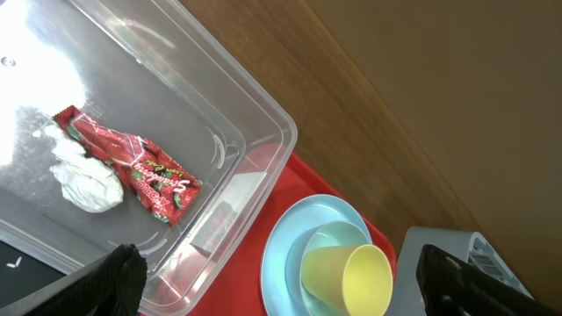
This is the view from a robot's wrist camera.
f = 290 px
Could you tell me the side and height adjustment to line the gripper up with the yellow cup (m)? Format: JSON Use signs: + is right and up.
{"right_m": 0.064, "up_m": -0.148}
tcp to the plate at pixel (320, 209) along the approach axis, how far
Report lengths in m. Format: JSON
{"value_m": 0.245}
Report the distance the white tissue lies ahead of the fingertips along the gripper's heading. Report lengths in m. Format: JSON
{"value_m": 0.120}
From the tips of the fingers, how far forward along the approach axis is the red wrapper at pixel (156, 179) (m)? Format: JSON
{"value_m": 0.163}
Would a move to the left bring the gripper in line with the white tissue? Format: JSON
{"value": true}
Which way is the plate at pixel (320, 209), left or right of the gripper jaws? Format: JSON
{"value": "right"}
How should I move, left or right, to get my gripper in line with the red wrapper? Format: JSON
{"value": "left"}
